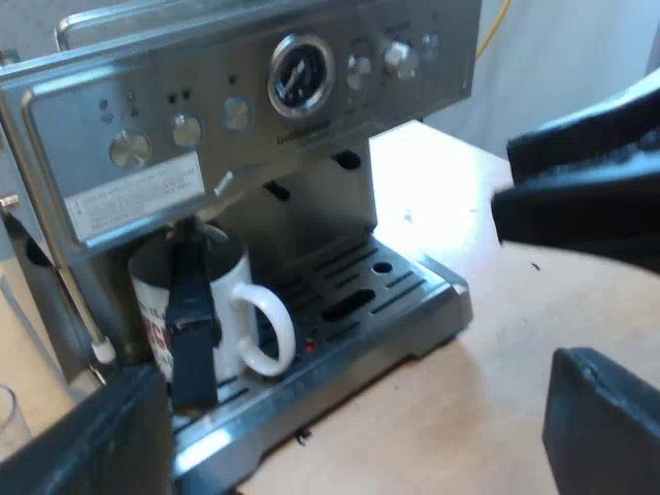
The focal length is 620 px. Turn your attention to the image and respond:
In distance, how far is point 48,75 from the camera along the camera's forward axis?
10.30 inches

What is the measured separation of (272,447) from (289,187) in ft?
0.689

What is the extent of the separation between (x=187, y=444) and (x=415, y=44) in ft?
0.989

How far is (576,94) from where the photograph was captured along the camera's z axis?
1.477 meters

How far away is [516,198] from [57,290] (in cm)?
33.3

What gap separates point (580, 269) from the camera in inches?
25.73

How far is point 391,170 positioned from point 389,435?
41.9cm

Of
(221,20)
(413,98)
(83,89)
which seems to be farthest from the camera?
(413,98)

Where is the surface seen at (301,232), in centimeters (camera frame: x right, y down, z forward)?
(-3.3, -2.8, 56.2)

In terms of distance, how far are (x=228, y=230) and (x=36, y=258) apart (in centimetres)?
12.3

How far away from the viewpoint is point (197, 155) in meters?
0.325

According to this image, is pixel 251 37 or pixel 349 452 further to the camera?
pixel 349 452

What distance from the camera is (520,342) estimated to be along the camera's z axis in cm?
57.2

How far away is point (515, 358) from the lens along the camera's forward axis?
557 mm

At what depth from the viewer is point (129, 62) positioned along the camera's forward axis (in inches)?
11.04

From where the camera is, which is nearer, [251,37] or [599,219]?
[599,219]

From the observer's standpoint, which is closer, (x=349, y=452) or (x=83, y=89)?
(x=83, y=89)

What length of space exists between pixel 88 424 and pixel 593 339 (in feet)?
1.819

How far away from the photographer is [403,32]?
384mm

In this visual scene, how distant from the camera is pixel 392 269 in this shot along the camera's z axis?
56.8 centimetres

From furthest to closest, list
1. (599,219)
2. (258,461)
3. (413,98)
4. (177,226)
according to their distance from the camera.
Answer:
(258,461), (413,98), (177,226), (599,219)

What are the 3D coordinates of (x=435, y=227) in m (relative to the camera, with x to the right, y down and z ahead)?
(0.112, -0.041, 0.720)

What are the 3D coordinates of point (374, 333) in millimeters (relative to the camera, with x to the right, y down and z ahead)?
(29, 57, 506)
